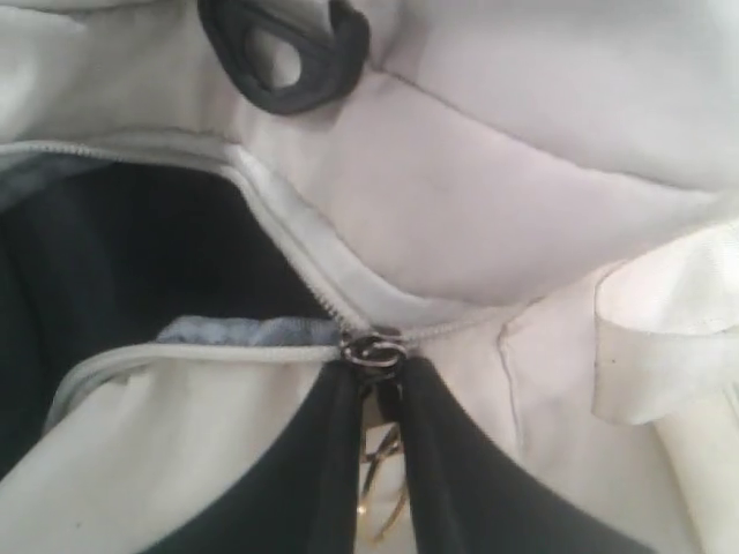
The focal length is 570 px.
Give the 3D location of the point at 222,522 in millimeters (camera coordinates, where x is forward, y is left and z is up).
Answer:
(66, 17, -31)

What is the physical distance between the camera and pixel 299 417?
9.4cm

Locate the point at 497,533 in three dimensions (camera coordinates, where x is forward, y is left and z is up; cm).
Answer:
(6.1, -1.4, -3.0)

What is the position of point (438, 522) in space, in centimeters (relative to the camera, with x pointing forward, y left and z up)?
(6.6, -0.8, -3.1)

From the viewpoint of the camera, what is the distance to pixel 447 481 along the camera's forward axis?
0.074m

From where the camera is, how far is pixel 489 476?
0.246 ft

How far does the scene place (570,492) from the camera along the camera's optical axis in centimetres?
18.8

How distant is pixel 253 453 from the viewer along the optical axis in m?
0.157

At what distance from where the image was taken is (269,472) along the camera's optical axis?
78mm

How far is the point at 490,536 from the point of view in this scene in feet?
0.199

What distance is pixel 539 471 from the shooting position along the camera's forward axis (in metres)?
0.184

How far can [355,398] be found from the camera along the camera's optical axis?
0.339ft
